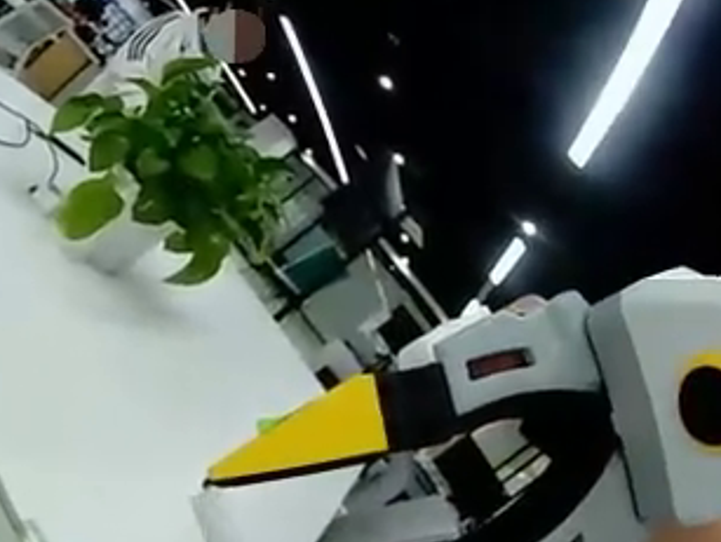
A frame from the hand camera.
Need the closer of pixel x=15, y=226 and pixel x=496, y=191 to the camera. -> Pixel x=15, y=226.
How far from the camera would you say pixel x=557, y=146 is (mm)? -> ~3485 millimeters.
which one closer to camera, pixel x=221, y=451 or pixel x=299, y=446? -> Pixel x=299, y=446.
